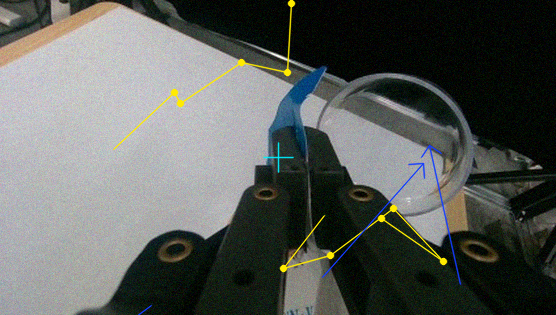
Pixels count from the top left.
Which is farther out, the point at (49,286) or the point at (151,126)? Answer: The point at (151,126).
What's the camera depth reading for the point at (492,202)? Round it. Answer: About 1.4 m from the camera.
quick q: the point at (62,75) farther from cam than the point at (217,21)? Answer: nope
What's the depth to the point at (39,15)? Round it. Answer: Looks like 1.3 m.
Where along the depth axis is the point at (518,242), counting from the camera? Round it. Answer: Approximately 1.3 m.
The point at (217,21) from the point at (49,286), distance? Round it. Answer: 1.4 m
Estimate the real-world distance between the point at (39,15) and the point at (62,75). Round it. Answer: 1.4 m
